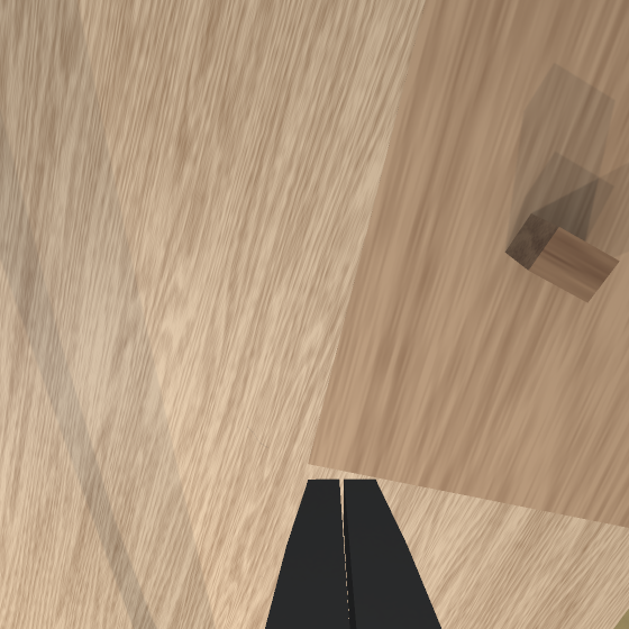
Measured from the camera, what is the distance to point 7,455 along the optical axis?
381 millimetres

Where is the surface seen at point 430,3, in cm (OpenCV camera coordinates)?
(6.1, -16.2, 27.1)

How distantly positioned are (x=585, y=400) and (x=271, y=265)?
0.229m

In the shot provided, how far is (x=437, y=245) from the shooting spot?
31.6 cm

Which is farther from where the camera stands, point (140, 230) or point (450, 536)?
point (450, 536)

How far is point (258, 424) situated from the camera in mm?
364

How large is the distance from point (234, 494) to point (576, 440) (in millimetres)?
248

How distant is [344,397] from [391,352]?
0.150 feet

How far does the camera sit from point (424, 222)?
311mm

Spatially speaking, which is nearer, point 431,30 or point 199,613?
point 431,30

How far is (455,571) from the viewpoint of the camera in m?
0.406

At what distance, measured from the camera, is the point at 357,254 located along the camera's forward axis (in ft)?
1.048

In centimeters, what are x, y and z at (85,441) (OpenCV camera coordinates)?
(-16.4, 9.2, 37.4)

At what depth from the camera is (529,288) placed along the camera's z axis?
12.73 inches

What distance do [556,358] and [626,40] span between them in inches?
7.29

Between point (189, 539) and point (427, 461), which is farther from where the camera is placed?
point (189, 539)

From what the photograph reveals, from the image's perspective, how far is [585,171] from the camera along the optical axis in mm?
298
